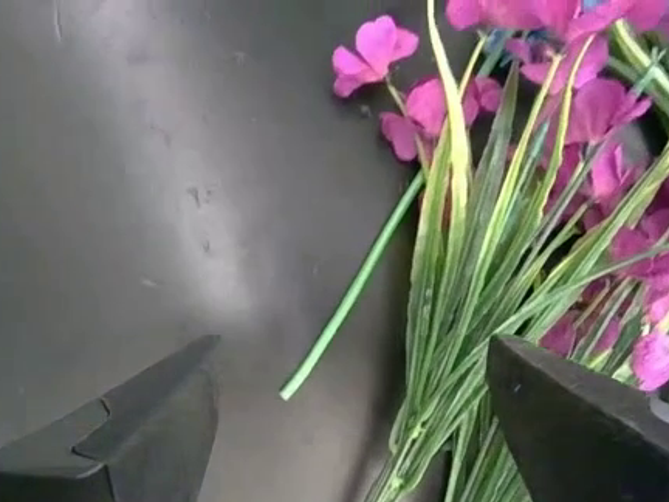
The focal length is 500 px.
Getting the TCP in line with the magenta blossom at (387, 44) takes 0.6 in to the right and 2.8 in up.
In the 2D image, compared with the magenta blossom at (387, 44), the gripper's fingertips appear lower.
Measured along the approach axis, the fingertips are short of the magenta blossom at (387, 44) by 4.5 in.
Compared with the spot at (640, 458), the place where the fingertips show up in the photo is higher.
